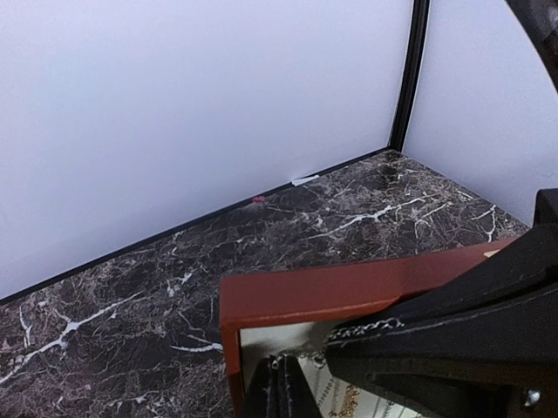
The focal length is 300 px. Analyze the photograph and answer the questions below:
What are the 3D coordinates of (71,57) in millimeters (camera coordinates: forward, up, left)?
(254, 171, 225)

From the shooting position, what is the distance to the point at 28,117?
0.828 ft

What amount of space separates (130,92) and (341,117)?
0.417 m

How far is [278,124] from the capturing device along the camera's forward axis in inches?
19.53

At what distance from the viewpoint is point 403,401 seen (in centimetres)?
7.6

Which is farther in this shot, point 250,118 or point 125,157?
point 250,118

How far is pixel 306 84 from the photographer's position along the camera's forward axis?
48.9cm

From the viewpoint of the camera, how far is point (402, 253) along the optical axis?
40.8 cm

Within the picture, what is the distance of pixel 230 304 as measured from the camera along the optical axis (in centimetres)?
8.7

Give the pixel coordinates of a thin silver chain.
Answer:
[366,328]

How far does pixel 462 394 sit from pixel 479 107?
700 mm

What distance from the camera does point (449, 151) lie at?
654mm

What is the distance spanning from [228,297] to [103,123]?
0.329 meters

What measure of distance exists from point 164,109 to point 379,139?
55.5cm

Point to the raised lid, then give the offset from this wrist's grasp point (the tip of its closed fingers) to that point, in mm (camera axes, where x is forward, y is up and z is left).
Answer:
(349, 292), offset (-3, 28, -22)

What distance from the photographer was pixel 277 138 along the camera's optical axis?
510 millimetres

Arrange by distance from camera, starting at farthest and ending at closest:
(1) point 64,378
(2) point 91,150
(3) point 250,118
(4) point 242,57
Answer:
(3) point 250,118 > (4) point 242,57 > (2) point 91,150 > (1) point 64,378

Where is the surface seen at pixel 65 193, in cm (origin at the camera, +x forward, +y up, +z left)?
(32.5, 2.1, 26.7)

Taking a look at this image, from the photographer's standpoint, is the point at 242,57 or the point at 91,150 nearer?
the point at 91,150
